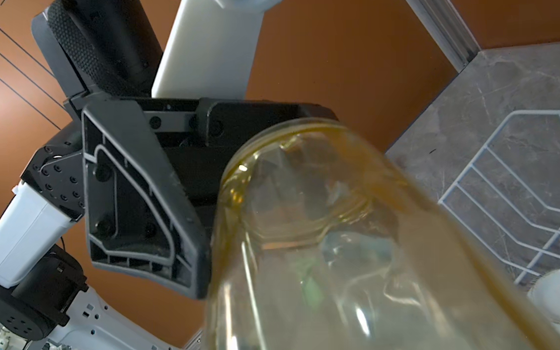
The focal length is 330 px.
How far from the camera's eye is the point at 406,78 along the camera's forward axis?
0.807 m

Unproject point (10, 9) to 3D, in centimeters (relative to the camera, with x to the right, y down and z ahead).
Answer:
(-49.8, -28.9, 54.6)

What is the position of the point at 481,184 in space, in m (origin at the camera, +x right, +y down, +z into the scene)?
(0.284, 0.014, 0.545)

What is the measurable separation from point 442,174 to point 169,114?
21.95 inches

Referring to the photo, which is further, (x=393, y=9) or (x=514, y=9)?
(x=393, y=9)

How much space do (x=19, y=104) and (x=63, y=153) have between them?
0.515 meters

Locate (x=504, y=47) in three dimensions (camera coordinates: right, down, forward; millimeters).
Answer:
(418, -228, 731)

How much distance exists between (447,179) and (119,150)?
0.587 metres

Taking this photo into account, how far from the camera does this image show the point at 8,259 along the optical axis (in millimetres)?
302

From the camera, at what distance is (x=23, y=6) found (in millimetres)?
552

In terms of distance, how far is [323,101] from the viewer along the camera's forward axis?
0.765 meters

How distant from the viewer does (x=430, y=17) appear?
2.553 ft

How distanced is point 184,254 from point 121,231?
5.2cm

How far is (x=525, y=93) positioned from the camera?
606mm

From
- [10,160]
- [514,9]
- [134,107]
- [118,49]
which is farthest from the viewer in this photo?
[514,9]

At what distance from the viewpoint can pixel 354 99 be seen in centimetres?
78.5

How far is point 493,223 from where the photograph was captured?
1.607 ft

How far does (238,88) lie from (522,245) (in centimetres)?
40.9

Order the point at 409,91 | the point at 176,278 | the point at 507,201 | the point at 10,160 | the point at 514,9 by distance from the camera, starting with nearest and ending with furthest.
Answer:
the point at 176,278 < the point at 507,201 < the point at 10,160 < the point at 514,9 < the point at 409,91

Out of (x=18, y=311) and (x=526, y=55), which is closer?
(x=18, y=311)

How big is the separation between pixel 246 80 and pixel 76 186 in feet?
0.521

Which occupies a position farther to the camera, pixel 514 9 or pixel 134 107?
pixel 514 9

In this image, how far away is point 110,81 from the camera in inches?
7.59
